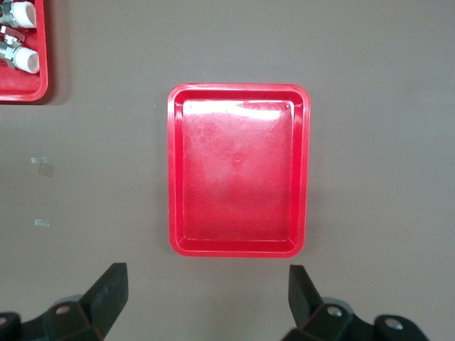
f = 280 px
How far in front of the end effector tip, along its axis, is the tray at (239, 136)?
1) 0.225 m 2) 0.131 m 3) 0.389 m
3) 0.389 m
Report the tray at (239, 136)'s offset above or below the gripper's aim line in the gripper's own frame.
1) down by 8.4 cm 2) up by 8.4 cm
2) up by 8.4 cm
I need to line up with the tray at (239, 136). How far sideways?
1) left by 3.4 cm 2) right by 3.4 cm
2) right by 3.4 cm
